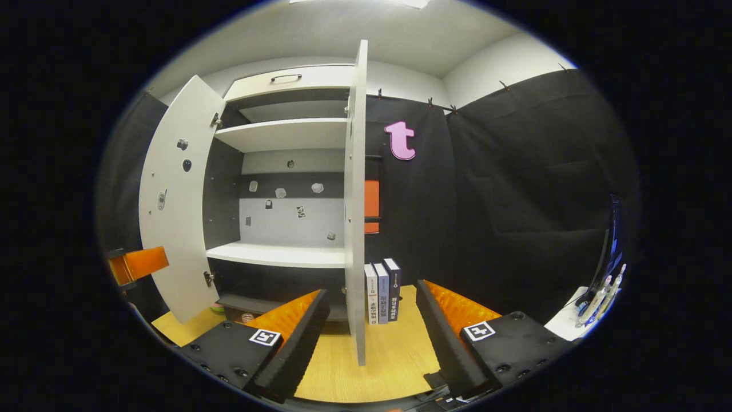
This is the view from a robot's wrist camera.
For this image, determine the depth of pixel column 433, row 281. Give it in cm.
104.2

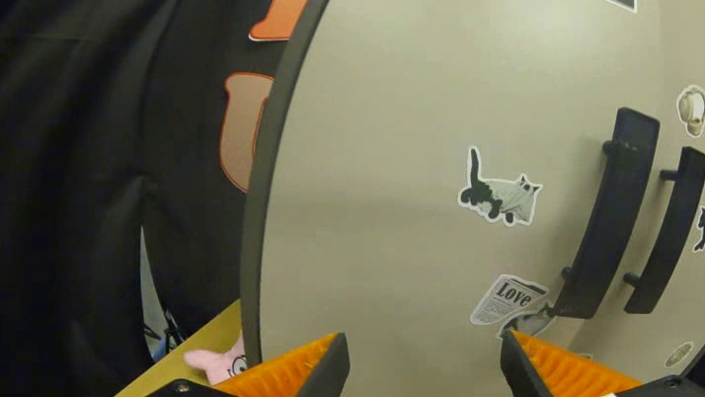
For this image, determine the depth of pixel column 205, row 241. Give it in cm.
79.8

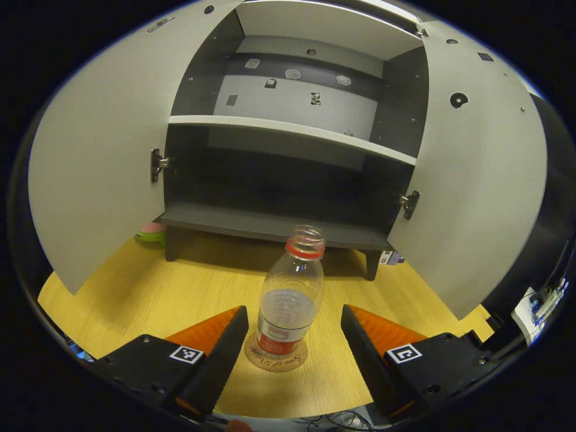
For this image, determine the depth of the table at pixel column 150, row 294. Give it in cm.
26.6

